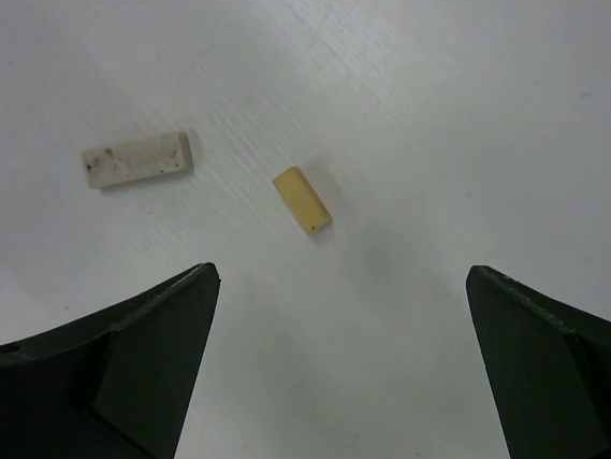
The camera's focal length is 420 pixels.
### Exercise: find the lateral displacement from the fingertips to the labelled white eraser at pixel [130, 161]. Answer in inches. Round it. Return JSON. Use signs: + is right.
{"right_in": -4}

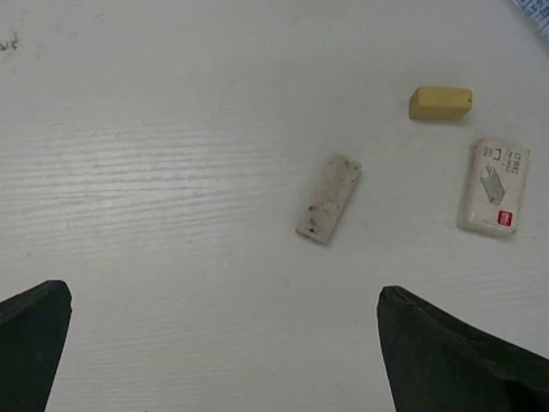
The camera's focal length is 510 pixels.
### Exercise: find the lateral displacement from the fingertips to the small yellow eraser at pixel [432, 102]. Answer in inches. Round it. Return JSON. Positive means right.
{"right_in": 5}

